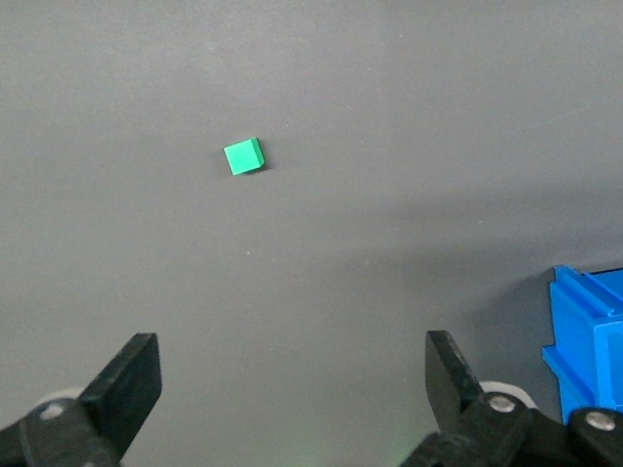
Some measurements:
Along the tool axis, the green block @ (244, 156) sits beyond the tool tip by 41.1 cm.
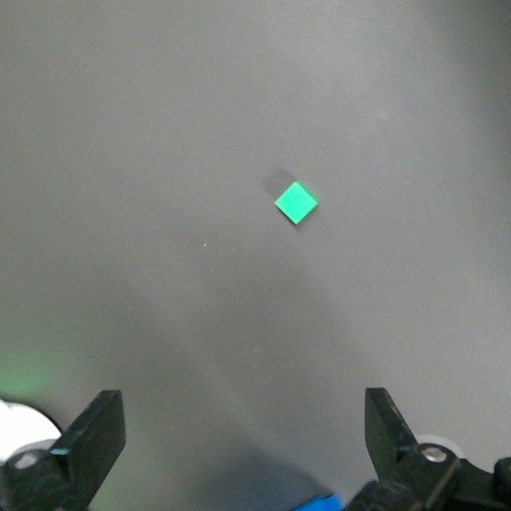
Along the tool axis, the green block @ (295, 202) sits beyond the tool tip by 35.0 cm.
